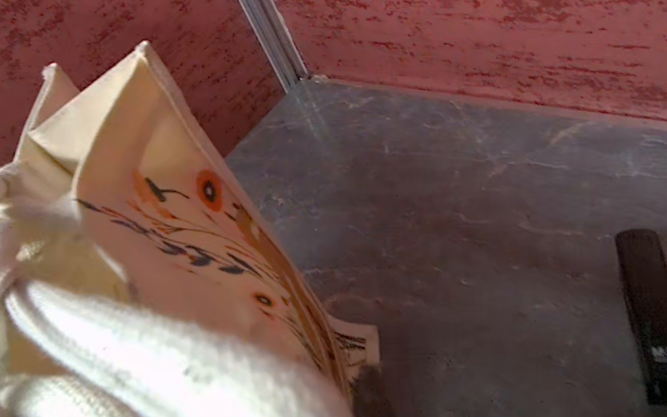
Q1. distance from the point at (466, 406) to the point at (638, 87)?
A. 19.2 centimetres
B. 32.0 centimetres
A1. B

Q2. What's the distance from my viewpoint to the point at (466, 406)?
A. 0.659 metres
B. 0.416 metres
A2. B

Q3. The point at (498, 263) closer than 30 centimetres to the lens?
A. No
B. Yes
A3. A

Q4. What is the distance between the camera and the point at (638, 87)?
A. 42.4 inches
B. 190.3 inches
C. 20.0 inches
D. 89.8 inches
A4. C

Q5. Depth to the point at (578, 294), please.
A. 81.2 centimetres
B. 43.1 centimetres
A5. B

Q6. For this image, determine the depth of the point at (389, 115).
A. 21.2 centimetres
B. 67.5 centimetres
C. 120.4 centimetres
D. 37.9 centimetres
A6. B

